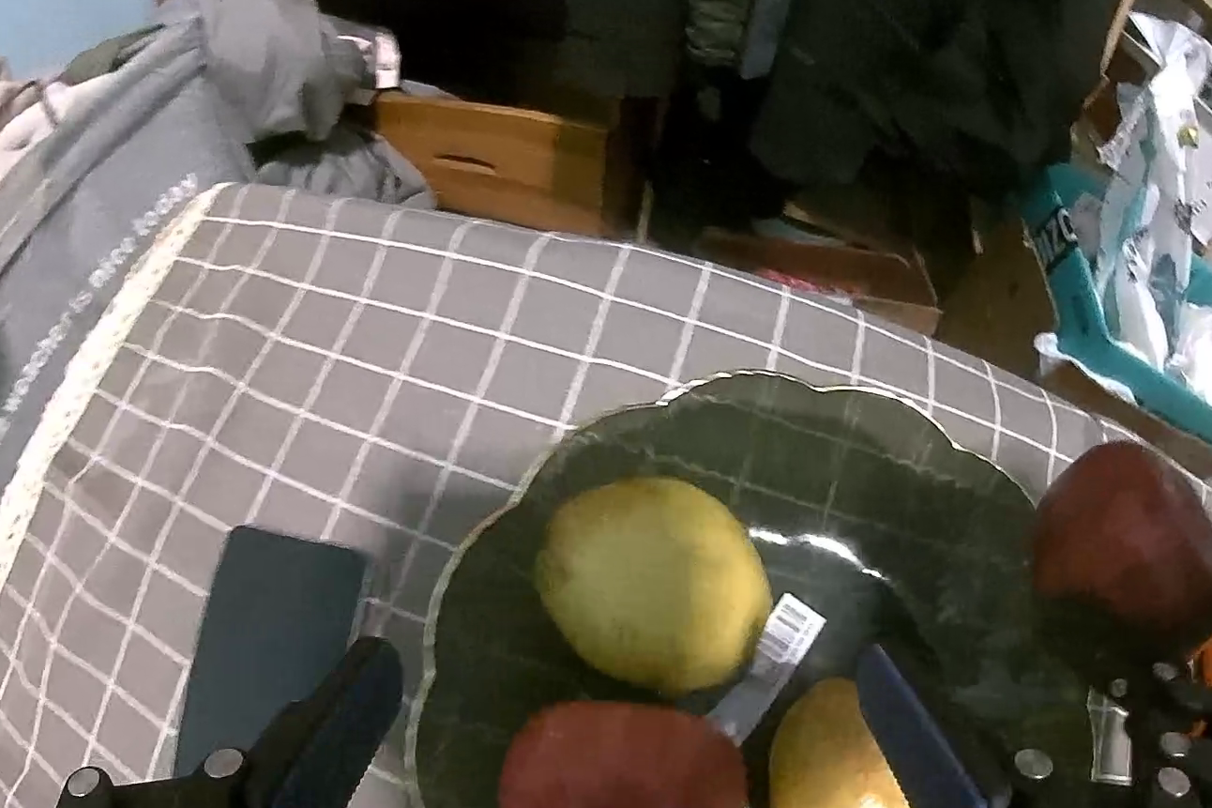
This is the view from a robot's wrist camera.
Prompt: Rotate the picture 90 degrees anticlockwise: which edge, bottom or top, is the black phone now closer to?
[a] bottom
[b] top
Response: [a]

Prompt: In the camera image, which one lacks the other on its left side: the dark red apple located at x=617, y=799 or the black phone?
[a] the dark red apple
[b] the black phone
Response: [b]

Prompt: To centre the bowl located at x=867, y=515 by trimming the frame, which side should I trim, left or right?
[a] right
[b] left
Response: [b]

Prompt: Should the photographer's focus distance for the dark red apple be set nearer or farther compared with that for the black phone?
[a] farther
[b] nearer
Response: [b]

